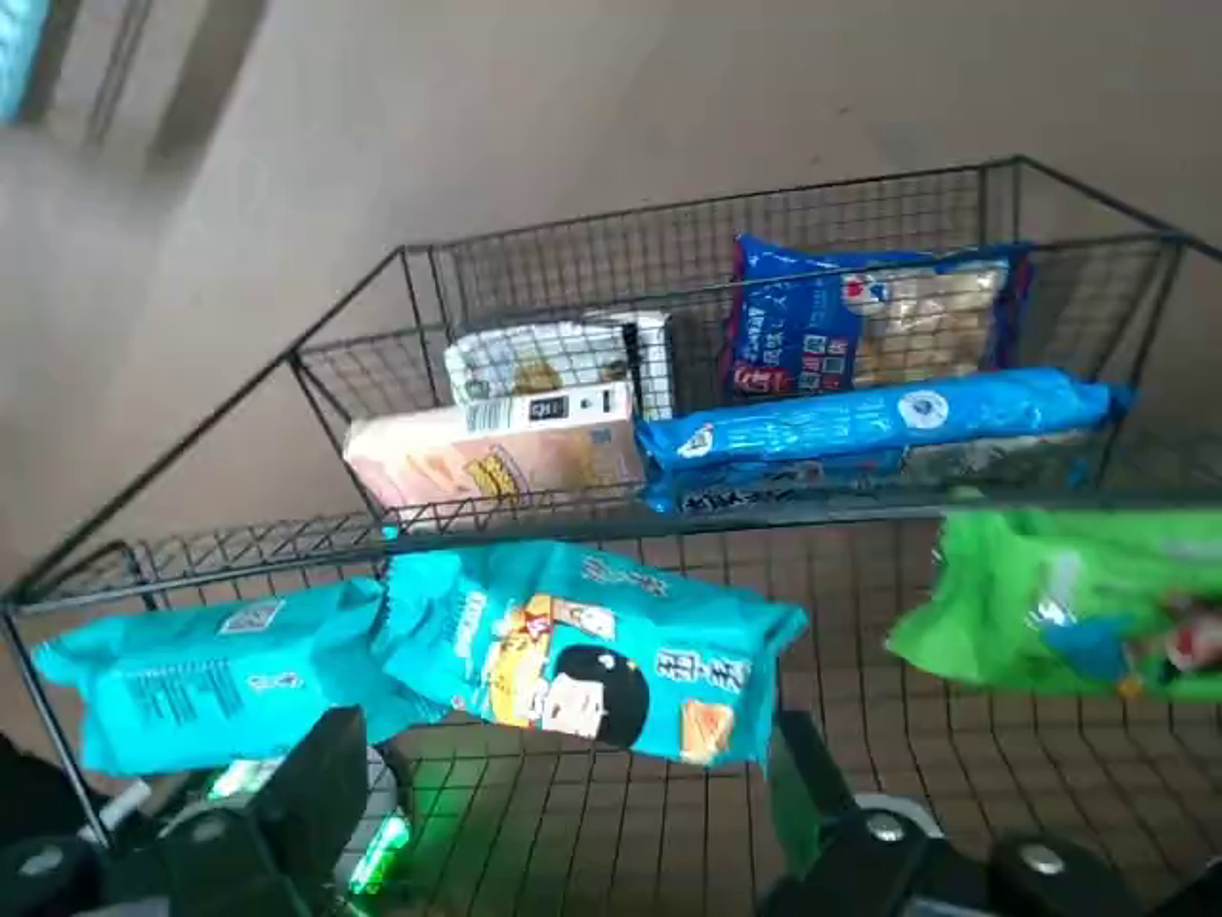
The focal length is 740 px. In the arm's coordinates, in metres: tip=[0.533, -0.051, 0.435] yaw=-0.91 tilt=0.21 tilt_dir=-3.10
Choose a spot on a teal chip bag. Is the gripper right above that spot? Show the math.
Teal chip bag: pixel (531, 635)
Where the gripper would land: (604, 612)
Offset right in the picture ≈ -0.021 m
Offset up in the picture ≈ -0.007 m
Picture right, in the arm's axes = (cos(yaw), sin(yaw)) = (cos(-0.91), sin(-0.91)) = (0.614, -0.790)
Picture up, in the arm's axes = (-sin(yaw), cos(yaw)) = (0.790, 0.614)
Move = offset right × picture right + offset up × picture up = -0.021 × (0.614, -0.790) + (-0.007) × (0.790, 0.614) = (-0.018, 0.012) m
Target = tip + move = (0.533, -0.051) + (-0.018, 0.012) = (0.515, -0.039) m
Length of the move = √((-0.018)² + 0.012²) = 0.022 m
Lined up (within 0.02 m)? 0.022 ≥ 0.02, so no
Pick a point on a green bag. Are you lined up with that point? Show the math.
Green bag: pixel (1054, 602)
Where the gripper would land: (604, 612)
Offset right in the picture ≈ 0.109 m
Offset up in the picture ≈ 0.014 m
Picture right, in the arm's axes = (cos(yaw), sin(yaw)) = (cos(-0.91), sin(-0.91)) = (0.614, -0.790)
Picture up, in the arm's axes = (-sin(yaw), cos(yaw)) = (0.790, 0.614)
Move = offset right × picture right + offset up × picture up = 0.109 × (0.614, -0.790) + 0.014 × (0.790, 0.614) = (0.078, -0.078) m
Target = tip + move = (0.533, -0.051) + (0.078, -0.078) = (0.611, -0.129) m
Length of the move = √(0.078² + (-0.078)²) = 0.110 m
Lined up (within 0.02 m)? 0.110 ≥ 0.02, so no
